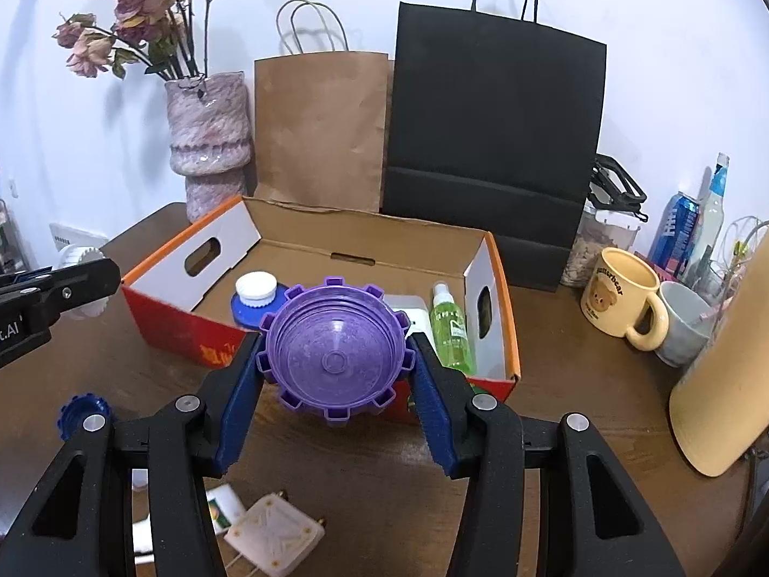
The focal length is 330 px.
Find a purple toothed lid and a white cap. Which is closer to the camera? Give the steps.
Purple toothed lid: at (336, 352), depth: about 10.9 cm
White cap: at (255, 288), depth: about 31.3 cm
Compare the depths: 10.9 < 31.3
Closer: purple toothed lid
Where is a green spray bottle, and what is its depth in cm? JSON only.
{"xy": [447, 317], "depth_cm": 28.5}
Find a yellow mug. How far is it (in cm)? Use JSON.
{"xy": [618, 295], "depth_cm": 27.2}
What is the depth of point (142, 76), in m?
0.52
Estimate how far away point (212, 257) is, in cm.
37.7
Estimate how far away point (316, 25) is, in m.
0.41
